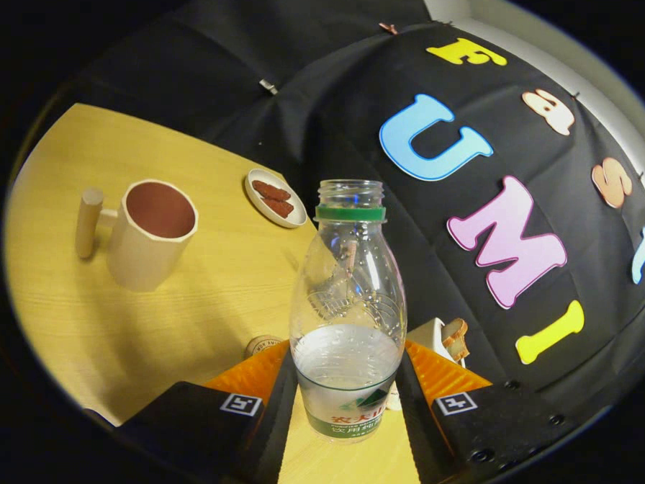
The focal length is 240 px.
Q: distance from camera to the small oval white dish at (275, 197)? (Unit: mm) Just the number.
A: 664
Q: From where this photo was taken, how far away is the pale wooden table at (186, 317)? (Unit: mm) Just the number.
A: 254
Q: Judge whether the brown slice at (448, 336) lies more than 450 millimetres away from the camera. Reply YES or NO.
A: NO.
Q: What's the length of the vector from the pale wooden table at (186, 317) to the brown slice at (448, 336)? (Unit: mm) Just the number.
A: 399
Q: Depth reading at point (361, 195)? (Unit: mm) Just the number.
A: 94
